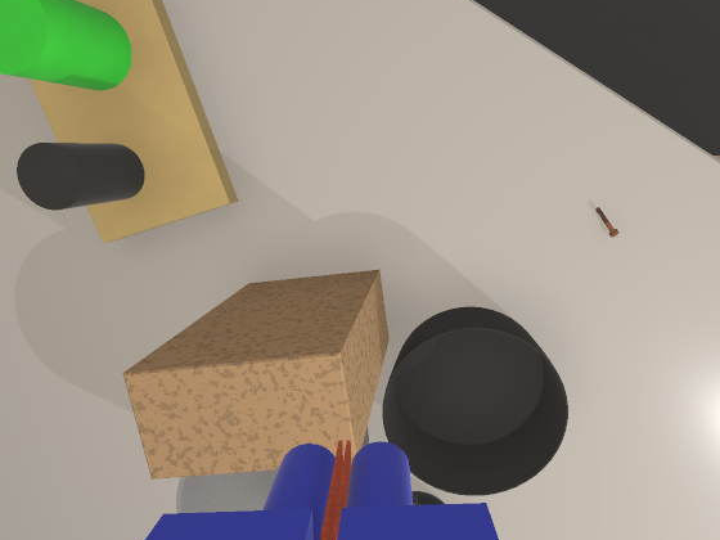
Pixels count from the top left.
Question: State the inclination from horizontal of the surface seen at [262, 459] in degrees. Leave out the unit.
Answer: 0

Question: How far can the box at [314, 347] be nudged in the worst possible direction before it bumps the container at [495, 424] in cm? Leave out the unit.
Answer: 0.7

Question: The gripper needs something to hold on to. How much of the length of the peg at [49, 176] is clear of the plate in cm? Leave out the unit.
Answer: 6.0

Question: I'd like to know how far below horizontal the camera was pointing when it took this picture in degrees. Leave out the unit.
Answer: 75

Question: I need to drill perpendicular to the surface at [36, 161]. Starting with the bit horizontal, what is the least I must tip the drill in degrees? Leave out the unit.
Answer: 90

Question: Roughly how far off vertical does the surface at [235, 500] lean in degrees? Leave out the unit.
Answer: 8

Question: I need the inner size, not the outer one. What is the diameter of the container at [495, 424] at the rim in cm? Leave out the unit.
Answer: 10.7

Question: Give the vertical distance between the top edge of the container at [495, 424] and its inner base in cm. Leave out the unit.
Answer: 5.2

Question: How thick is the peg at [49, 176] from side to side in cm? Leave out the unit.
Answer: 3.4

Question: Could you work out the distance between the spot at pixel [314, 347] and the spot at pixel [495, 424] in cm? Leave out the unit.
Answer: 19.9

